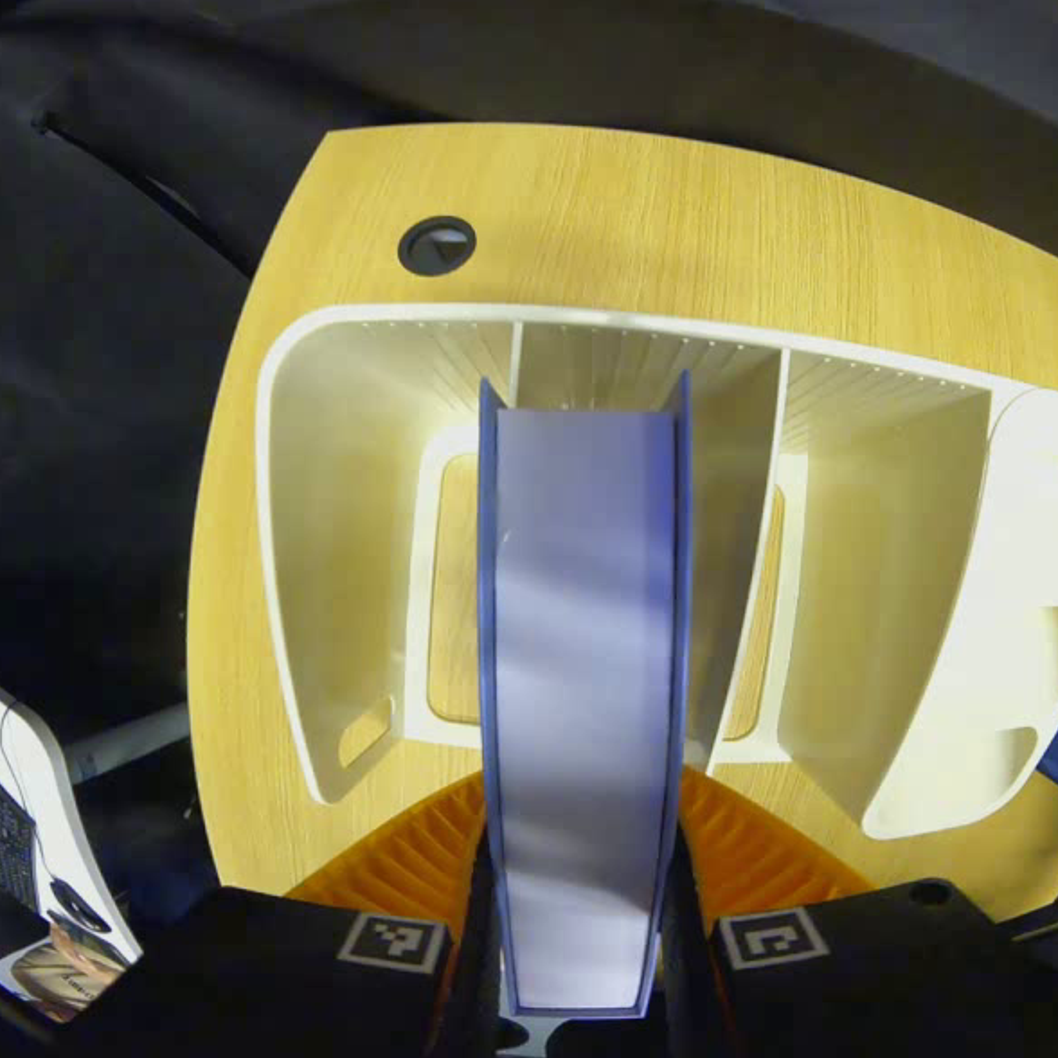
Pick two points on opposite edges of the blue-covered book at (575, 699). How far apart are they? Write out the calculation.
Physical size ≈ 3.9 cm
Endpoints: (478, 699), (685, 701)
Size in pixels = √((685 - 478)² + (701 - 699)²) = 207 px
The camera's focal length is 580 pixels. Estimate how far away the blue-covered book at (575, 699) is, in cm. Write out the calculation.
Depth = focal length · physical size / size in pixels = 580 · 3.9 / 207 = 10.9 cm
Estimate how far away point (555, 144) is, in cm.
35.5
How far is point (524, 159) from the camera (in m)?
0.357
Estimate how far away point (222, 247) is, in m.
0.549
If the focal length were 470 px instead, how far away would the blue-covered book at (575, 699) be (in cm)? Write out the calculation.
Depth = focal length · physical size / size in pixels = 470 · 3.9 / 207 = 8.9 cm
